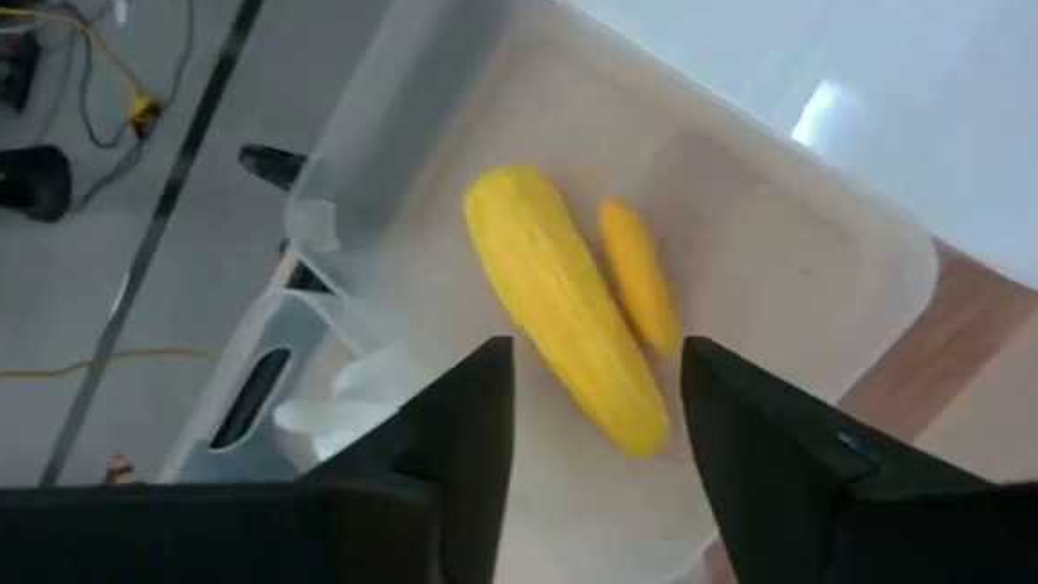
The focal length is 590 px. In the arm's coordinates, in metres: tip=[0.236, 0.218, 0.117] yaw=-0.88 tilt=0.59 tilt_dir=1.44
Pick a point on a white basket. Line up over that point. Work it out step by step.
White basket: pixel (754, 170)
Where the gripper would land: (708, 335)
Offset right in the image ≈ 0.018 m
Offset up in the image ≈ 0.061 m
Image right, in the arm's axes = (cos(yaw), sin(yaw)) = (cos(-0.88), sin(-0.88)) = (0.637, -0.771)
Image up, in the arm's axes = (-sin(yaw), cos(yaw)) = (0.771, 0.637)
Move = offset right × image right + offset up × image up = 0.018 × (0.637, -0.771) + 0.061 × (0.771, 0.637) = (0.058, 0.025) m
Target = tip + move = (0.236, 0.218) + (0.058, 0.025) = (0.294, 0.243) m
Distance to move = √(0.058² + 0.025²) = 0.063 m
Lined up before the move (within 0.02 m)? 0.063 ≥ 0.02, so no
